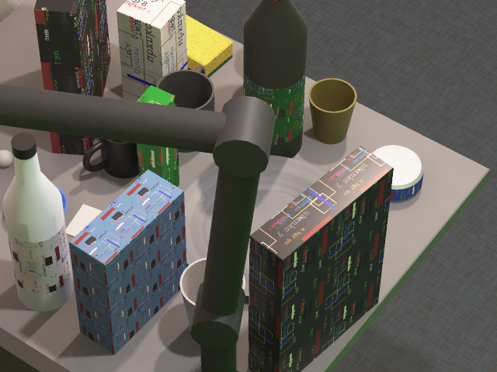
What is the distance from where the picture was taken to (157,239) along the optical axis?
2043 millimetres

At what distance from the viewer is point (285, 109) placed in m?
2.247

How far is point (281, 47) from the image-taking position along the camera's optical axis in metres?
2.152

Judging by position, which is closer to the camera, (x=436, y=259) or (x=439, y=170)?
(x=439, y=170)

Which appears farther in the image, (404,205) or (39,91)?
(404,205)

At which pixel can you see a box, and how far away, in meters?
(318, 264), 1.941 meters

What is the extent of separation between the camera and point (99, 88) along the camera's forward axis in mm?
2375

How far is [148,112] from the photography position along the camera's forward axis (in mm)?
1665

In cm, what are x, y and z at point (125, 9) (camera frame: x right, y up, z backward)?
(-17.6, 25.2, -227.4)

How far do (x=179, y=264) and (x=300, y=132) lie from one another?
309 mm

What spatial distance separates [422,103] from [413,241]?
1200mm

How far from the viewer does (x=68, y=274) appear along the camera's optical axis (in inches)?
84.02

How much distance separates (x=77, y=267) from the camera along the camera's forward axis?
2.013 meters

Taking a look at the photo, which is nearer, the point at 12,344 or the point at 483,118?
the point at 12,344

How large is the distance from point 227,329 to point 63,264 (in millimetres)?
322

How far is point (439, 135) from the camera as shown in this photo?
3.340m

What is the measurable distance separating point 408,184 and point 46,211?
21.45 inches

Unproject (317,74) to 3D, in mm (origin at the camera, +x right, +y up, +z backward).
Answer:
(149, 242, -3454)
